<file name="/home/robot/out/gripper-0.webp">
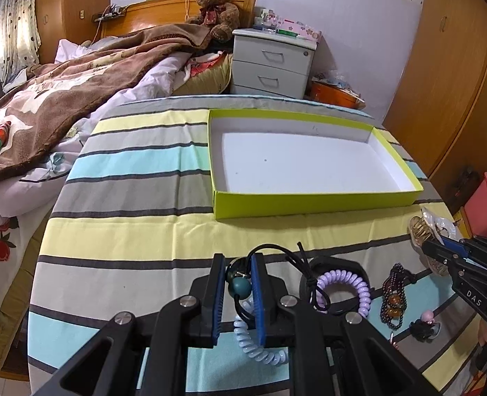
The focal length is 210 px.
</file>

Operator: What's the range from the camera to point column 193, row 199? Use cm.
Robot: 19.9 cm
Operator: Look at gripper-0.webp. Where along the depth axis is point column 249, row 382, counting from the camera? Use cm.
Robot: 10.3 cm
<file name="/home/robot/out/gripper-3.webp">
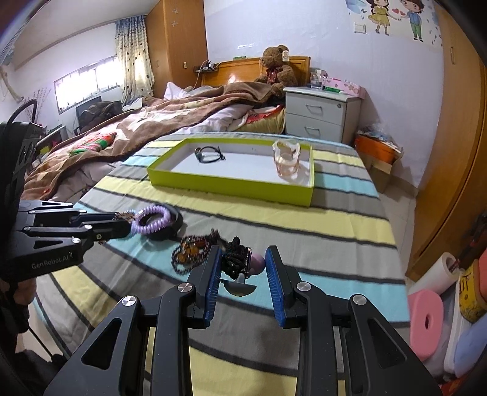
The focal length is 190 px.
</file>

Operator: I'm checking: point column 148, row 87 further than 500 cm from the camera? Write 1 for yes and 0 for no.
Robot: 0
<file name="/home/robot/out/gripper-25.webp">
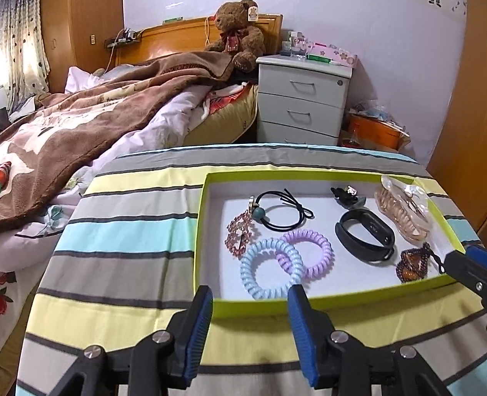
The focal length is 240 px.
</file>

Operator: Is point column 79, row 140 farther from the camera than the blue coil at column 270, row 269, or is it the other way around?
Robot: point column 79, row 140
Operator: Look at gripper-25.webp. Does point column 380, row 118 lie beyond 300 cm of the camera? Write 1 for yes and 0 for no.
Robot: 0
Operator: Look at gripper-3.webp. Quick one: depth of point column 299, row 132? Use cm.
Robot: 106.0 cm
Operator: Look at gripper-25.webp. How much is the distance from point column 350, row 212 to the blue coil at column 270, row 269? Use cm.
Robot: 11.0 cm
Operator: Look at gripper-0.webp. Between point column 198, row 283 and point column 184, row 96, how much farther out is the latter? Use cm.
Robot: 26.6 cm
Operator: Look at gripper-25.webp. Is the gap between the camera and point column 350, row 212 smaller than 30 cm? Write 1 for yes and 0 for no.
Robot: 1
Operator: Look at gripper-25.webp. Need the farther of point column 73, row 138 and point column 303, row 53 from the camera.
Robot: point column 303, row 53
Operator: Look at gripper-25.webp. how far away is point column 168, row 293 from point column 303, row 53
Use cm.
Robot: 118.4 cm
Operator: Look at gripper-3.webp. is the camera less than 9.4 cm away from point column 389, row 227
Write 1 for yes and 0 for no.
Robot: 0
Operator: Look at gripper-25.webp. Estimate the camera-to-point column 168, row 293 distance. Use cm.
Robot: 17.6 cm
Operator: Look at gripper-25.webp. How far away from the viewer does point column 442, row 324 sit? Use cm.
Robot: 13.9 cm
